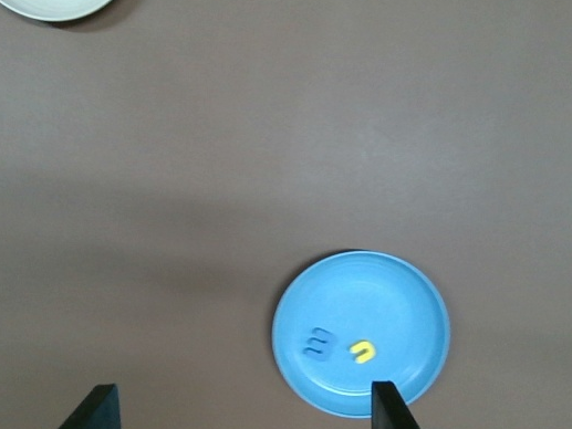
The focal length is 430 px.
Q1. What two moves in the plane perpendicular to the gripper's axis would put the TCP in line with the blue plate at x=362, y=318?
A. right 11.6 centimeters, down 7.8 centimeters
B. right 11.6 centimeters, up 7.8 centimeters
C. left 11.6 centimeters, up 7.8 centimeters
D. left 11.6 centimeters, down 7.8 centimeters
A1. A.

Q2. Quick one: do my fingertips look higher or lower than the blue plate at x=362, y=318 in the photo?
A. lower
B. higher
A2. A.

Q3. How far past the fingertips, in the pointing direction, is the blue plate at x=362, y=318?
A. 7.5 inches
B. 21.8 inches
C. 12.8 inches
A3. C.

